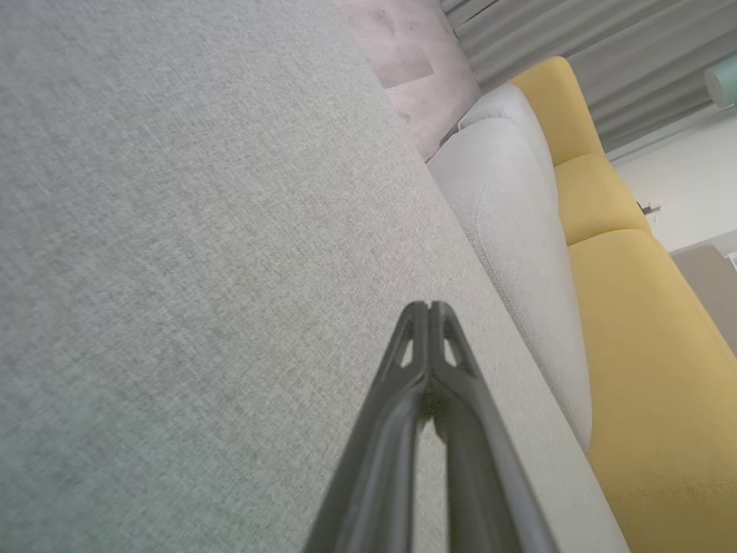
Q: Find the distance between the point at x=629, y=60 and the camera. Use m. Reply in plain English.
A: Its depth is about 2.84 meters.
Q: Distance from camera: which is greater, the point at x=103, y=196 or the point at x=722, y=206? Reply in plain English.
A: I think the point at x=722, y=206.
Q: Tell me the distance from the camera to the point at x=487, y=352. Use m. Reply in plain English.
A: Its depth is about 0.32 meters.
